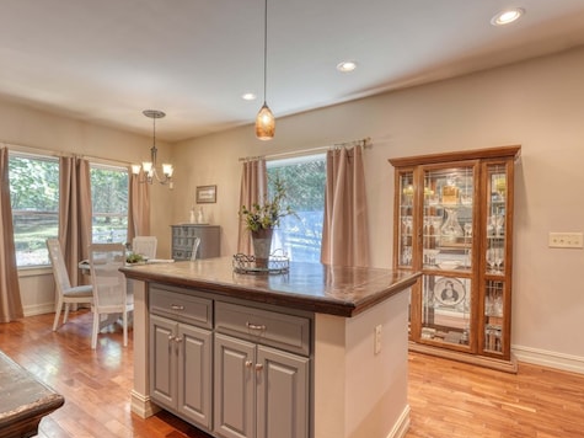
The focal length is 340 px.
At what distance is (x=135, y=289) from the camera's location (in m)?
2.18

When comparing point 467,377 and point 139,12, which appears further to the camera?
point 467,377

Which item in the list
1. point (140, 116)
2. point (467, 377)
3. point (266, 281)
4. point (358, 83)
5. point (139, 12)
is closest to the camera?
point (266, 281)

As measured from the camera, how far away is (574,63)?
3130mm

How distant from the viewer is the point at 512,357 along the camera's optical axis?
3194 millimetres

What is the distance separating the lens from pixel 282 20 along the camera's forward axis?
2559 millimetres

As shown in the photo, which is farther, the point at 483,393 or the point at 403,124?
the point at 403,124

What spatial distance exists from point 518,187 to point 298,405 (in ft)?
9.51

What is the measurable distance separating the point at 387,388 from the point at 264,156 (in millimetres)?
3613

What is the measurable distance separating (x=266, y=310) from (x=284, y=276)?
408 millimetres

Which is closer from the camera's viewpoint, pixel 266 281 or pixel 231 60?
pixel 266 281

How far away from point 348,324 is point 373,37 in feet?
7.83

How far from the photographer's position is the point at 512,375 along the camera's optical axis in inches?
116

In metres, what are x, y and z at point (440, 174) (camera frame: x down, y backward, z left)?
(-0.42, -3.40, -1.39)

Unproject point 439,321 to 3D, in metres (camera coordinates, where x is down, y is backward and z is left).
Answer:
(0.99, -3.40, -1.40)

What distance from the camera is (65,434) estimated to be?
1891mm

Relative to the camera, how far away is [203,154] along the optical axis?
5686 mm

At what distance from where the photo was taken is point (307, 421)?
1484mm

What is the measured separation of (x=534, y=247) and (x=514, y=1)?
1981mm

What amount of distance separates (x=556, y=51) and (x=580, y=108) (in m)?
0.54

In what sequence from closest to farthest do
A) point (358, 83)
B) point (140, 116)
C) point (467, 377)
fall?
point (467, 377), point (358, 83), point (140, 116)

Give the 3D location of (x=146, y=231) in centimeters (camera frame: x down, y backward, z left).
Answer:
(22, -552, 242)

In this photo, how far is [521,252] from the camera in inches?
129
